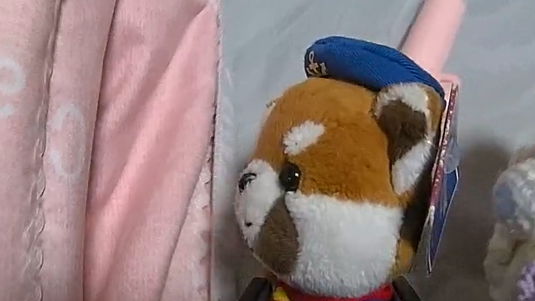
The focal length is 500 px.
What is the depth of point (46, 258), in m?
0.138
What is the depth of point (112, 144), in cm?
18.9
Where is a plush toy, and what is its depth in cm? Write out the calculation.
Pixel: (331, 205)
Edge pixels: (239, 225), (419, 240)
Size in the image = sqrt((419 - 239)**2 + (240 - 225)**2) = 181 px
Actual size ~ 4.5 cm
Depth = focal length * actual size / size in the image = 500 * 4.5 / 181 = 12.4 cm
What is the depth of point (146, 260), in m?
0.183
